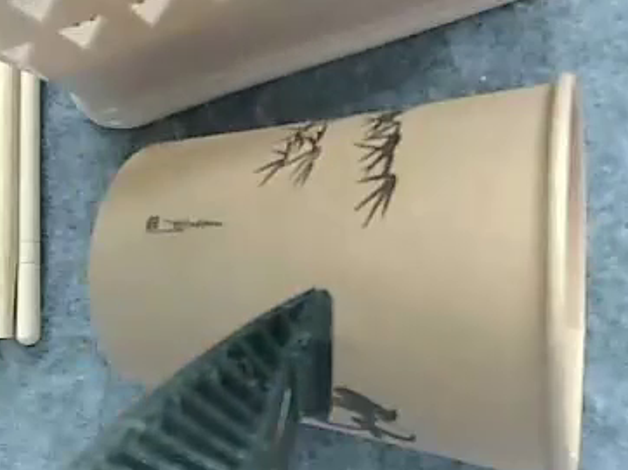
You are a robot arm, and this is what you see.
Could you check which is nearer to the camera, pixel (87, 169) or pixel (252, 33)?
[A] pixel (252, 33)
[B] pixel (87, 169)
A
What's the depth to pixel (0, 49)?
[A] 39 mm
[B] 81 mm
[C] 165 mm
C
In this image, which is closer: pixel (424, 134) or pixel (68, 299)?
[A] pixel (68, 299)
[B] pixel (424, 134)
B
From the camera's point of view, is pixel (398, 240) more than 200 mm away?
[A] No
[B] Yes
A
